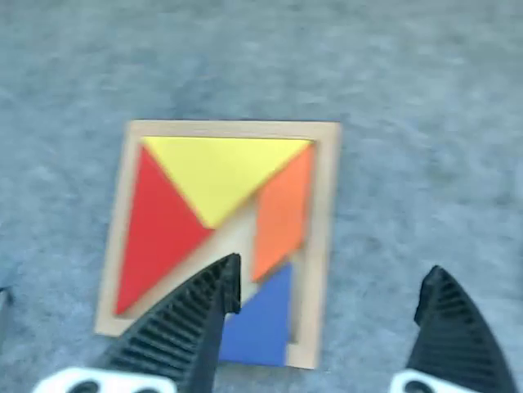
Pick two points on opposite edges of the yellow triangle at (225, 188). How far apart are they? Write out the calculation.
Physical span ≈ 4.3 cm
Opposite edges: (225, 217), (226, 139)
Apparent span = √((226 - 225)² + (217 - 139)²) = 78 px
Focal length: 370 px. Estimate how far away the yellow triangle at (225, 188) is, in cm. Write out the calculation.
Distance = focal length × physical span / apparent span = 370 × 4.3 / 78 = 20.4 cm
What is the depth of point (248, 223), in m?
0.198
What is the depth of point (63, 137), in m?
0.234
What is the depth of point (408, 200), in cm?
18.2
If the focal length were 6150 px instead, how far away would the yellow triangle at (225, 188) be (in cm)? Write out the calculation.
Distance = focal length × physical span / apparent span = 6150 × 4.3 / 78 = 339.0 cm
